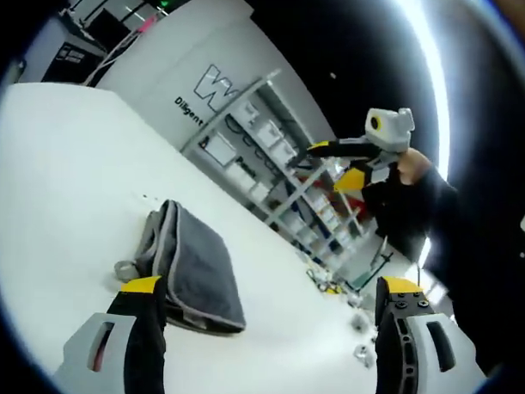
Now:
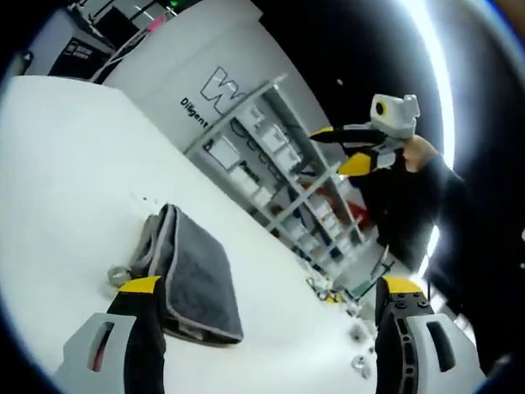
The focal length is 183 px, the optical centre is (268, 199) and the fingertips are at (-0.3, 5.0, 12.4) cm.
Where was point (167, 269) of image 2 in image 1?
[171, 261]
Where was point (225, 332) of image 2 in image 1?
[227, 320]
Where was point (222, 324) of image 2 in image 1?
[224, 312]
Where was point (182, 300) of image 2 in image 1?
[185, 290]
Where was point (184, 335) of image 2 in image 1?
[188, 324]
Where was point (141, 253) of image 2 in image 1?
[145, 246]
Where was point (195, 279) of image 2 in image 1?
[197, 270]
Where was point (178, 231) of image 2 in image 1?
[179, 226]
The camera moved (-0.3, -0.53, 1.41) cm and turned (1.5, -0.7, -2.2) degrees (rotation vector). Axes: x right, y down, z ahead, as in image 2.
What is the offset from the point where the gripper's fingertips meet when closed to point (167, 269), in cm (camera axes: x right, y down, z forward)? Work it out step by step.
In image 1: (171, 261)
Lens distortion: too large to triangulate
Depth: about 17.9 cm
Right of the camera: about -11.8 cm
Down from the camera: about 8.1 cm
Offset = (right, down, depth) - fingertips = (-11.8, 8.1, 17.9) - (-0.3, 5.0, 12.4) = (-11.5, 3.1, 5.5) cm
If I closed now, would that point be between the fingertips? no
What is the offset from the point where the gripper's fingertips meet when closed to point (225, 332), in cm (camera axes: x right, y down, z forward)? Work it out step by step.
In image 1: (227, 320)
Lens distortion: too large to triangulate
Depth: about 19.1 cm
Right of the camera: about -5.7 cm
Down from the camera: about 17.6 cm
Offset = (right, down, depth) - fingertips = (-5.7, 17.6, 19.1) - (-0.3, 5.0, 12.4) = (-5.4, 12.6, 6.7) cm
If I closed now, would that point be between the fingertips? no
